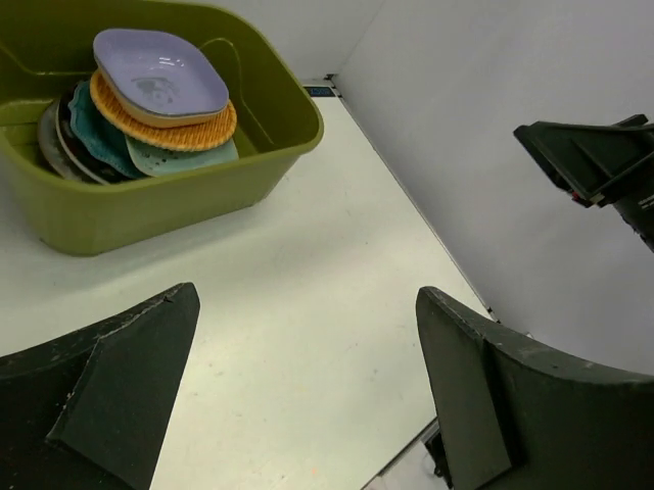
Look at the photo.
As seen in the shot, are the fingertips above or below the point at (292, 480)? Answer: above
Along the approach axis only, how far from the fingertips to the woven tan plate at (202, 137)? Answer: approximately 33.7cm
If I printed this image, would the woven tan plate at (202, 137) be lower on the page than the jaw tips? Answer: no
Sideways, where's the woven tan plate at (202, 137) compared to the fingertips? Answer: left: 14.1cm
